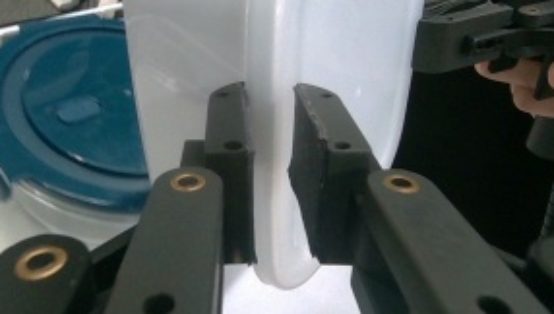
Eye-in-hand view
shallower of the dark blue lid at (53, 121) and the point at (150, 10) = point at (150, 10)
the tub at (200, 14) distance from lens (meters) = 0.123
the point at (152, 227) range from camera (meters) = 0.064
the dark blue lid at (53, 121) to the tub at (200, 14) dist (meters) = 0.124
